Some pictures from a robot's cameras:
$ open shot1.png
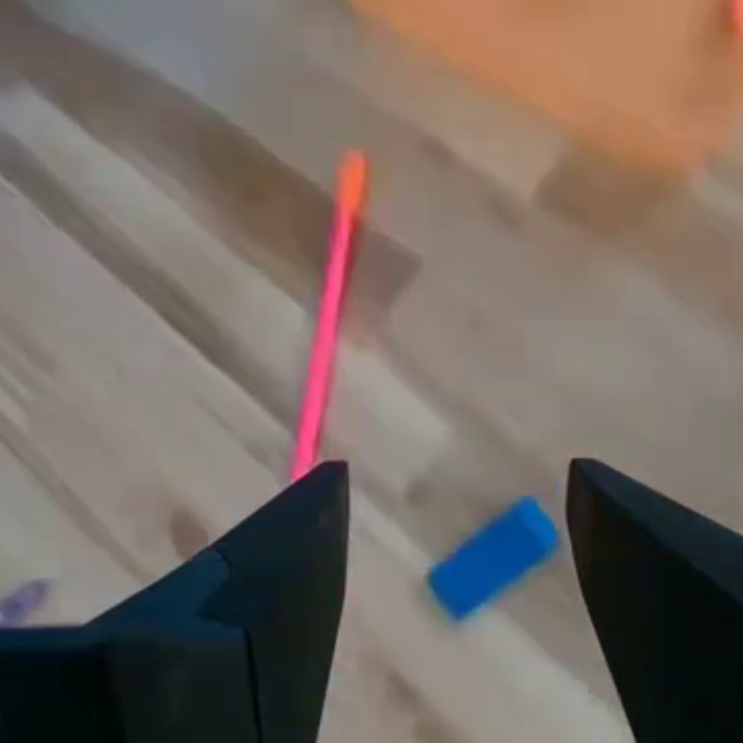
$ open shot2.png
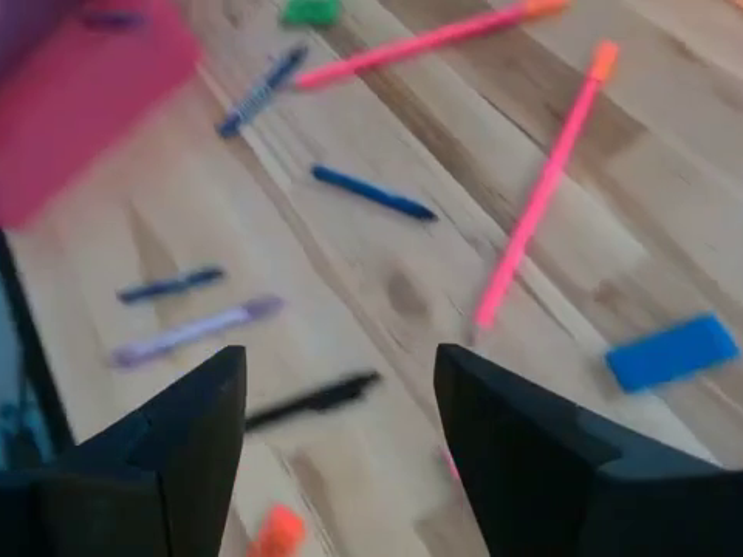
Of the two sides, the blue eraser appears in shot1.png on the right.
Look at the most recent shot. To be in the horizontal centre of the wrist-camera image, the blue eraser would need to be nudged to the left.
